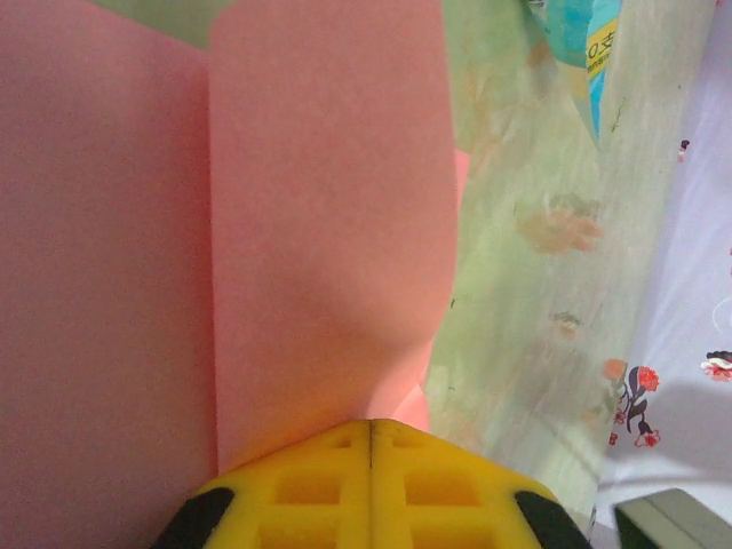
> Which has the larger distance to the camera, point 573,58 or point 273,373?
Point 573,58
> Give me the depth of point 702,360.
Around 537 mm
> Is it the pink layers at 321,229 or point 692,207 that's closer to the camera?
The pink layers at 321,229
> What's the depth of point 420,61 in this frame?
Around 77 mm
